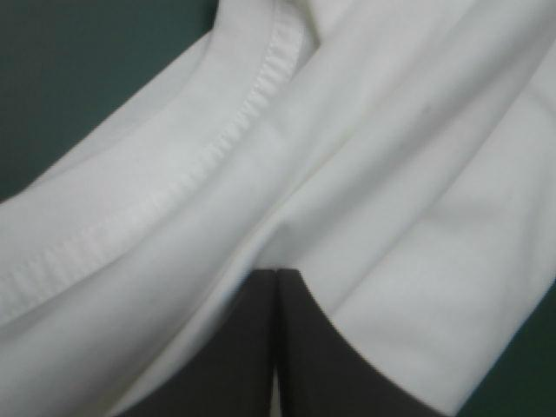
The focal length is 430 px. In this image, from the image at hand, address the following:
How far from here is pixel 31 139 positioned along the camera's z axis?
0.111m

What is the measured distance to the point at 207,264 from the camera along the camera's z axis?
0.114 m

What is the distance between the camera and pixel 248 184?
0.118 metres

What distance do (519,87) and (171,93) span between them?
0.409 feet

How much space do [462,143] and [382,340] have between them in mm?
71

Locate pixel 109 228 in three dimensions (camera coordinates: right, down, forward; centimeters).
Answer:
(-4.1, 1.0, 10.8)

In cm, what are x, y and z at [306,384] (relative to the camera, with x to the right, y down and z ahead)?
(0.5, 3.0, 6.6)

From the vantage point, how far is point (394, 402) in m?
0.061

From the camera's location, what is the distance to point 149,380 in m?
0.110

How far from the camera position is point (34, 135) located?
0.111 metres

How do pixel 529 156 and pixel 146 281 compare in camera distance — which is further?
pixel 529 156

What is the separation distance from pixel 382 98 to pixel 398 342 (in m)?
0.077

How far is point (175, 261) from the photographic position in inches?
4.31

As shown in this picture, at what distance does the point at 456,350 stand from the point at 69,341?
11.4 centimetres

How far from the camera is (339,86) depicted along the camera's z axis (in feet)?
0.436
